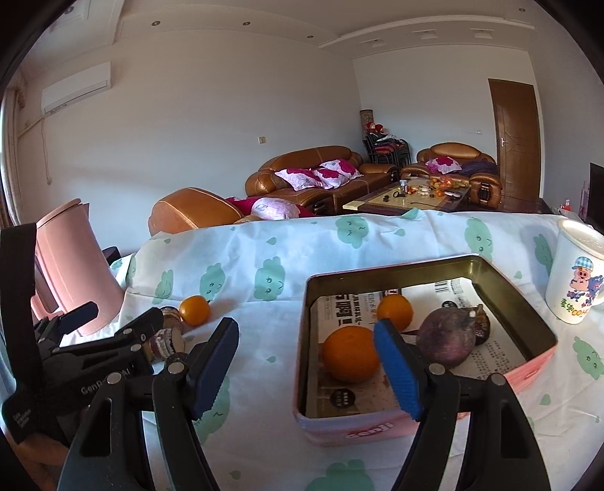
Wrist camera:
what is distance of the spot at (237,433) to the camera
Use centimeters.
13.5
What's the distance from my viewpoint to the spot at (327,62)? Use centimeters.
296.2
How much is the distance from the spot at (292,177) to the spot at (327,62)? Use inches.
107.4
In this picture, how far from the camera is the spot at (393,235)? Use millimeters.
274
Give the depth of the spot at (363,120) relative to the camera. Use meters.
3.906
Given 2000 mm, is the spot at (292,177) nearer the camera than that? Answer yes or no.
no
